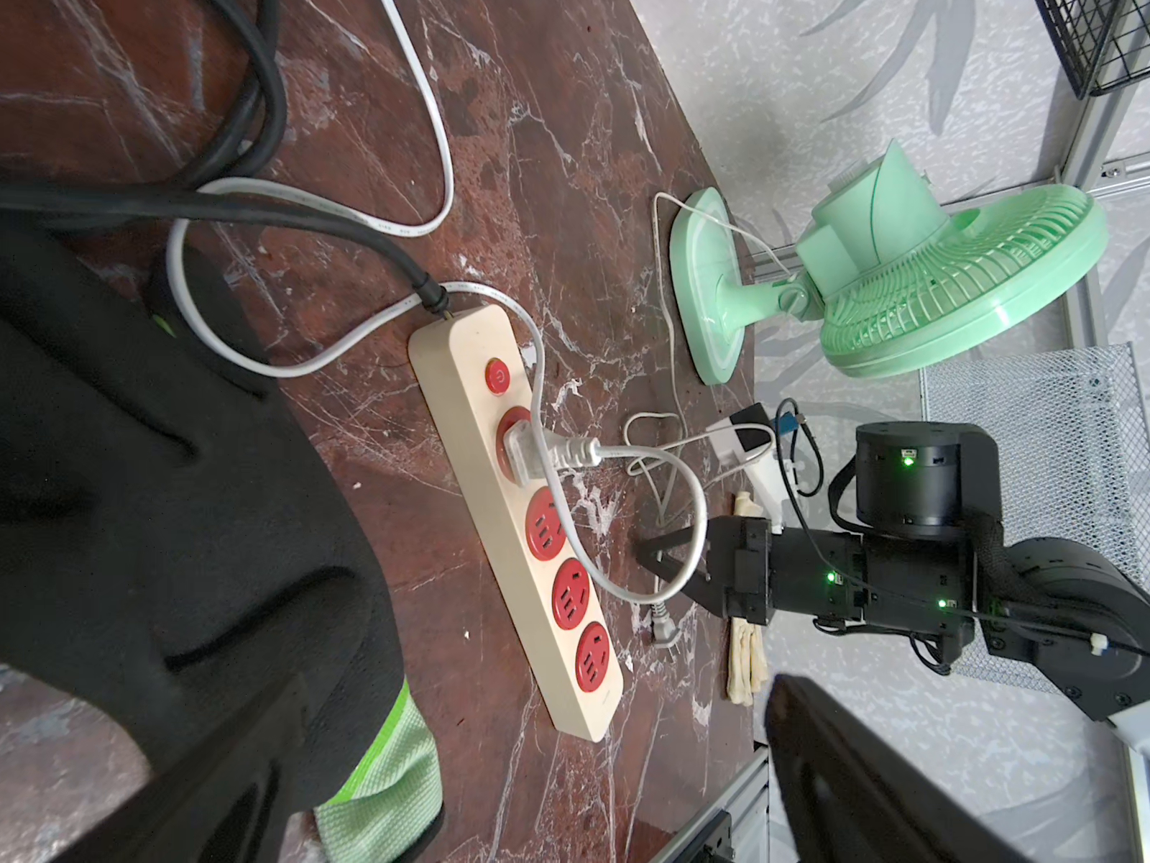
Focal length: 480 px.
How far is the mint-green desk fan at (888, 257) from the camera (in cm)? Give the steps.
Real span ≈ 17.3 cm
Opposite edges: (861, 171), (923, 365)
Apparent span = sqrt((923 - 861)^2 + (365 - 171)^2) = 204 px
Distance = focal length * real span / apparent span = 480 * 17.3 / 204 = 40.7 cm
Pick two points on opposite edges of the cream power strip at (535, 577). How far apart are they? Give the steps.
Real span ≈ 24.0 cm
Opposite edges: (453, 317), (587, 739)
Apparent span = sqrt((587 - 453)^2 + (739 - 317)^2) = 443 px
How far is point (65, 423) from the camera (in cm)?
12.1
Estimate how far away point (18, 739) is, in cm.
12.3
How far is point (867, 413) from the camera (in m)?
0.734
